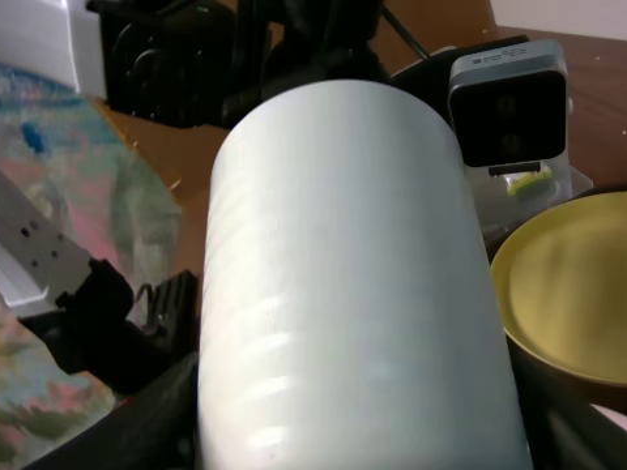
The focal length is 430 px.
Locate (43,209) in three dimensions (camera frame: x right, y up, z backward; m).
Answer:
(-0.564, 0.054, -0.929)

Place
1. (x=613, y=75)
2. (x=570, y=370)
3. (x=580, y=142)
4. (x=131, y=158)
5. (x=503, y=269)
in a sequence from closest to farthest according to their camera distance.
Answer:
(x=570, y=370) → (x=503, y=269) → (x=580, y=142) → (x=613, y=75) → (x=131, y=158)

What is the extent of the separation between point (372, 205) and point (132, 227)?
1.012 m

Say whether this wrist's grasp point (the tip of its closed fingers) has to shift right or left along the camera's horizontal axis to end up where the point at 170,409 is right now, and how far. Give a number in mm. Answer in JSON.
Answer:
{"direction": "left", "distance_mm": 31}

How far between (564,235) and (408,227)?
0.352 m

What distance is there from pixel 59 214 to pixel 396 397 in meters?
1.040

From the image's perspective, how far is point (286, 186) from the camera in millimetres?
86

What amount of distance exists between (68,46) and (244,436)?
0.232 m

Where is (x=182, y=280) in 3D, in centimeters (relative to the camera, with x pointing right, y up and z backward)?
(-18.9, -6.5, -63.0)

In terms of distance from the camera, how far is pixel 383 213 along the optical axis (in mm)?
80

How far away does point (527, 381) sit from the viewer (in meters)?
0.075

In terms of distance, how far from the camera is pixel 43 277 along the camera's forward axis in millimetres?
387

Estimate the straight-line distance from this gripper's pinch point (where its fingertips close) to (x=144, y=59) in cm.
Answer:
19.7

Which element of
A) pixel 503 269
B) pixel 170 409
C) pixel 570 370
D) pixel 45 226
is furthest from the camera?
pixel 45 226

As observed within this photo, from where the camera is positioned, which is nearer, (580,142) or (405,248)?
(405,248)

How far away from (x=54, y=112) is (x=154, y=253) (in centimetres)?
35.7

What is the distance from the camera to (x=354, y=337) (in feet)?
0.224

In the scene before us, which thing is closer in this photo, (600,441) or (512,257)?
(600,441)

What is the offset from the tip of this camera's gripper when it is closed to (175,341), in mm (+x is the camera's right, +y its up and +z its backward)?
(-173, -95, -434)

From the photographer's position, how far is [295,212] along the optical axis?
0.082 m

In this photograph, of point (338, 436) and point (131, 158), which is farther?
point (131, 158)

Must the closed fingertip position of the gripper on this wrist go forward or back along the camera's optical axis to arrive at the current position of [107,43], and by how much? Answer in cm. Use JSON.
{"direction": "forward", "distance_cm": 12.5}

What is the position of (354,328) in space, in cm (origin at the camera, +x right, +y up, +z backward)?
(0.7, -1.5, -6.9)

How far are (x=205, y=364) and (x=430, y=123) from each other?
0.073 metres

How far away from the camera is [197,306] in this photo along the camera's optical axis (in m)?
0.605

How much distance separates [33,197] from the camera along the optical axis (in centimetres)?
91.7

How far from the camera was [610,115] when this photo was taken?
18.32 inches
